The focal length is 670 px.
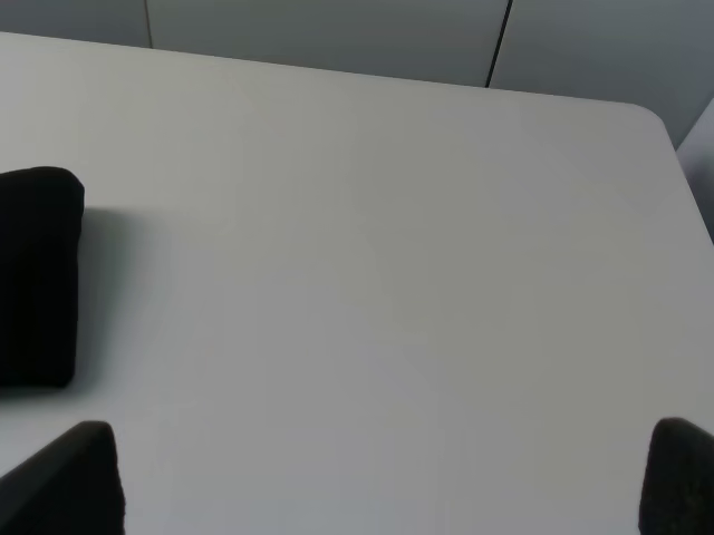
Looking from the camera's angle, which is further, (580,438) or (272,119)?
(272,119)

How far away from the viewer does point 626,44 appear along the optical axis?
27.94 inches

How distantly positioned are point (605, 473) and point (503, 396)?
0.236 ft

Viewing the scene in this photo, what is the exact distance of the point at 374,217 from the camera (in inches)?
20.59

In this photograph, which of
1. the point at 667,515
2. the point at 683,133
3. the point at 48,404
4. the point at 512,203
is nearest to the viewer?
the point at 667,515

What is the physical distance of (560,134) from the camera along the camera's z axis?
61.6 cm

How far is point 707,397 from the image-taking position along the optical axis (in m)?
0.443

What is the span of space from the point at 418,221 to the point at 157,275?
0.200 meters

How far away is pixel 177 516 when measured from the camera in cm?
36.0

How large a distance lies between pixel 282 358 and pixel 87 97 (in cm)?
31.6

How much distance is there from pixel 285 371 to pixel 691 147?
59.3 cm

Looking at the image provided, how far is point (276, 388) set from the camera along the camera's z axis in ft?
1.363

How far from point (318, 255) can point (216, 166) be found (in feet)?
0.404

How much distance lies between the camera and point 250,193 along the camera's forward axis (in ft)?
1.729

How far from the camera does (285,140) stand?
0.574 m

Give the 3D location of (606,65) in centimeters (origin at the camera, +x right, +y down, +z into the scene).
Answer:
(27.2, -22.3, 73.1)

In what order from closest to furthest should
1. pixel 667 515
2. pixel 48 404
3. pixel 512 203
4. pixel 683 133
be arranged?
pixel 667 515 < pixel 48 404 < pixel 512 203 < pixel 683 133

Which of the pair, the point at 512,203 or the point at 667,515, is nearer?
the point at 667,515

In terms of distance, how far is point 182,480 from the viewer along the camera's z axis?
373 millimetres

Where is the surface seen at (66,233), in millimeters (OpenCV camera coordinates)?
(-183, -25, 432)

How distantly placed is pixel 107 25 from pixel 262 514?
0.579m

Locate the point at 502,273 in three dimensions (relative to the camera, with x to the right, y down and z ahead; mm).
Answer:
(110, 1, 497)
